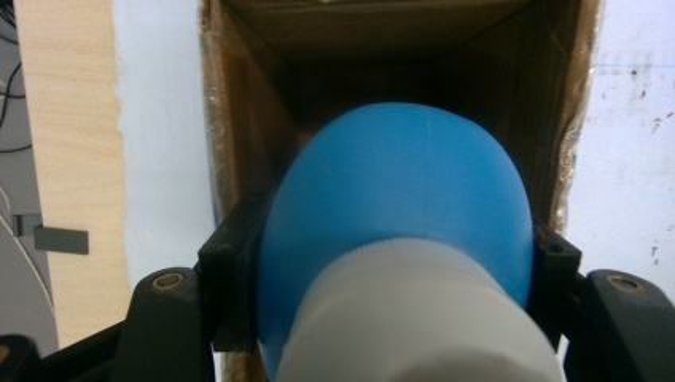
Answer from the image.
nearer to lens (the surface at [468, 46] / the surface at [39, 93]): The surface at [468, 46].
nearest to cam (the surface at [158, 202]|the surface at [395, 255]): The surface at [395, 255].
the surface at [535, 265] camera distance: 76 mm.
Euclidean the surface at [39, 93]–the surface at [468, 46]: 315 mm.
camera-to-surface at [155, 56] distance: 250 mm.
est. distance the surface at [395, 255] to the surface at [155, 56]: 262 mm.
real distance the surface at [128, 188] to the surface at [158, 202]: 26 mm.
